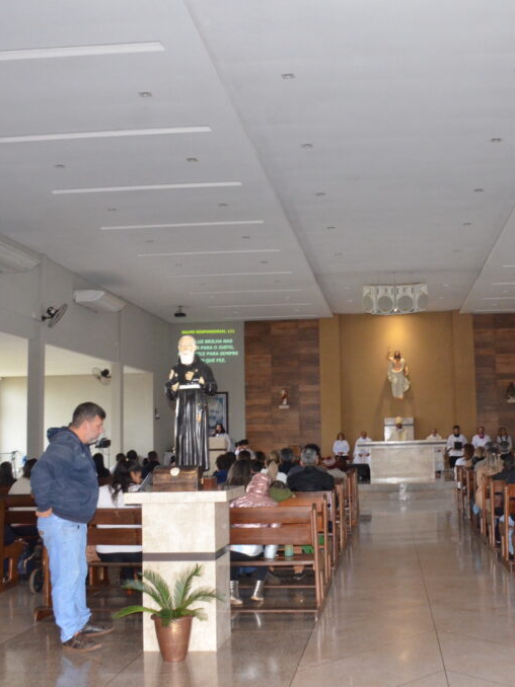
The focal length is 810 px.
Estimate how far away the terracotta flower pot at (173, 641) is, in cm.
425.4
